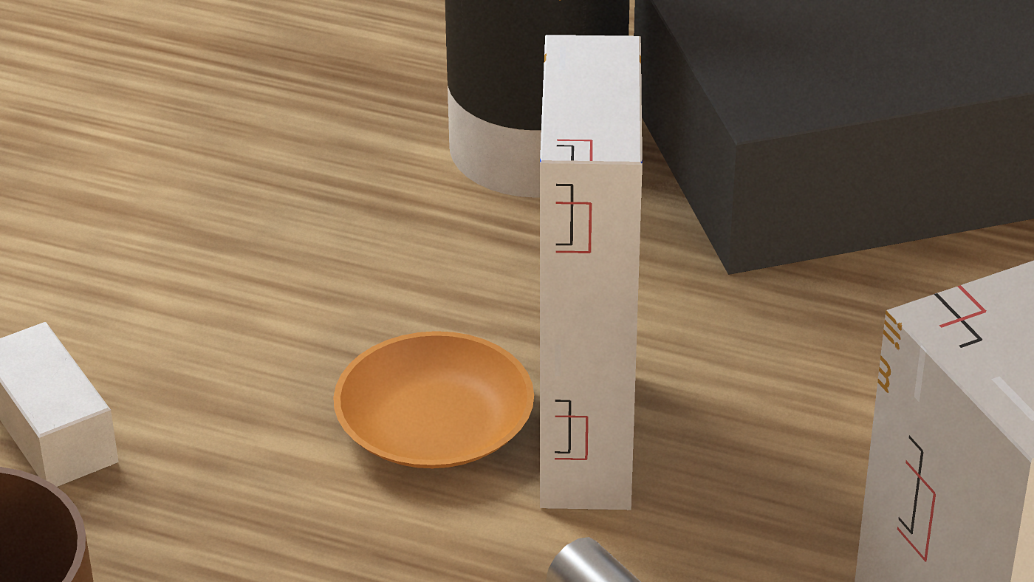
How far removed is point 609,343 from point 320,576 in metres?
0.153

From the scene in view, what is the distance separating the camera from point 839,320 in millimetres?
1130

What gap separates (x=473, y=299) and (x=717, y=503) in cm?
17.1

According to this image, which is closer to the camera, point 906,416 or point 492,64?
point 906,416

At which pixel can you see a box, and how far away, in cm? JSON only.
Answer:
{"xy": [589, 269], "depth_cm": 95.3}

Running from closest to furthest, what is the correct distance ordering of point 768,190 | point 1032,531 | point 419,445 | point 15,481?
point 1032,531, point 15,481, point 419,445, point 768,190

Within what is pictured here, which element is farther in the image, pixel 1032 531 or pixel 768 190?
pixel 768 190

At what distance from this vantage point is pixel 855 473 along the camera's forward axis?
1.051 m

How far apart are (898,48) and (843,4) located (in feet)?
0.144

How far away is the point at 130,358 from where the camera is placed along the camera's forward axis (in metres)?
1.112

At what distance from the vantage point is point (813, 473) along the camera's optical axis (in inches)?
41.40

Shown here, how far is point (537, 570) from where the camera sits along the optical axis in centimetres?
100.8

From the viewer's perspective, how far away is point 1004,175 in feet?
3.816

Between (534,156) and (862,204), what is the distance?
0.158m

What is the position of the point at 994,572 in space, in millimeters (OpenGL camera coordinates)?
(162, -95, -839)

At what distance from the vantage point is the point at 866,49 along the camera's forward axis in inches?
45.87

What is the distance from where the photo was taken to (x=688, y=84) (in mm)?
1162

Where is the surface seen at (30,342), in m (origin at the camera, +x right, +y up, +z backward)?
(-0.210, -0.022, -1.072)
